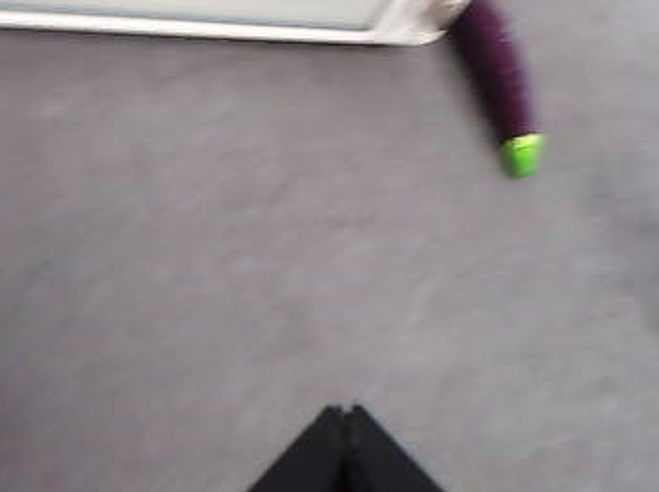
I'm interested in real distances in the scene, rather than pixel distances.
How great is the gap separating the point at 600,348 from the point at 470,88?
228 millimetres

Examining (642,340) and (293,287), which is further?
(642,340)

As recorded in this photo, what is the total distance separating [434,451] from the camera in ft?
1.658

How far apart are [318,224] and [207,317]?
10.6 centimetres

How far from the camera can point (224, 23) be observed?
55.1 cm

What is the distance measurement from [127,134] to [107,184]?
0.039 m

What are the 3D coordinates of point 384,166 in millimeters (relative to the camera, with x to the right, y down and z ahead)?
(39, -55, 603)

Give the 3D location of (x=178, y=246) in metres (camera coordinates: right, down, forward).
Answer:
(-0.086, 0.001, 0.495)

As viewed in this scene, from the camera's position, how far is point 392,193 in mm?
594

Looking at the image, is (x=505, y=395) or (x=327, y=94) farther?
(x=327, y=94)

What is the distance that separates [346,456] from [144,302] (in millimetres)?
372

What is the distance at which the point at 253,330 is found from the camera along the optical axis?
0.489 metres

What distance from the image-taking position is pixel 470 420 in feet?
1.732

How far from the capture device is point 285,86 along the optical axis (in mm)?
598

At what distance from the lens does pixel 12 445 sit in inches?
15.82

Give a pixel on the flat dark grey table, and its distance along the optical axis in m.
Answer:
(100, 298), 0.458 m

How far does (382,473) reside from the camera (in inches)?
4.12

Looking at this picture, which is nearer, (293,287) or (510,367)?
(293,287)
